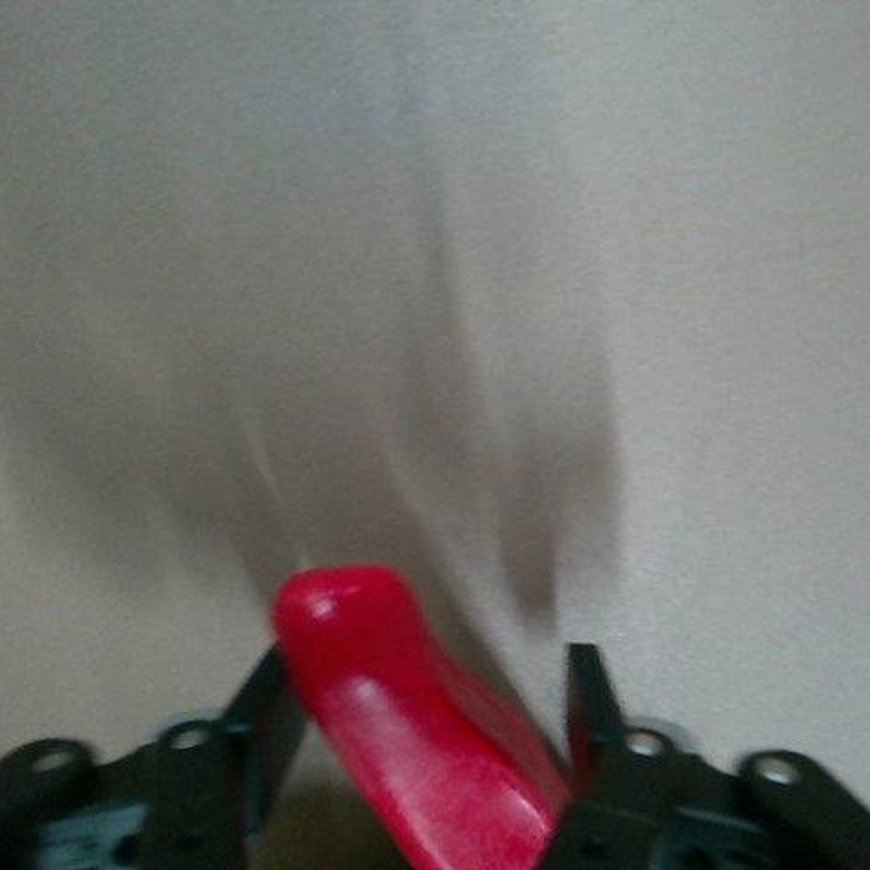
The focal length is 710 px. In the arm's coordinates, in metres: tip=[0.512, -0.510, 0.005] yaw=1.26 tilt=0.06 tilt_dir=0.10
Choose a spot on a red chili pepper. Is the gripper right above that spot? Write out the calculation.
Red chili pepper: pixel (408, 724)
Going straight down, the gripper lands at: (434, 708)
Gap right in the picture: about -0.003 m
Gap up in the picture: about 0.015 m (measured parallel to the ground, though from here the point appears below the landing spot)
Picture right, in the arm's axes = (cos(yaw), sin(yaw)) = (cos(1.26), sin(1.26)) = (0.306, 0.952)
Picture up, in the arm's axes = (-sin(yaw), cos(yaw)) = (-0.952, 0.306)
Move = gap right * picture right + gap up * picture up = -0.003 * (0.306, 0.952) + 0.015 * (-0.952, 0.306) = (-0.015, 0.002) m
Target = tip + move = (0.512, -0.510) + (-0.015, 0.002) = (0.497, -0.508) m
Distance to move = sqrt((-0.015)^2 + 0.002^2) = 0.015 m
Lined up (within 0.02 m)? 0.015 < 0.02, so yes
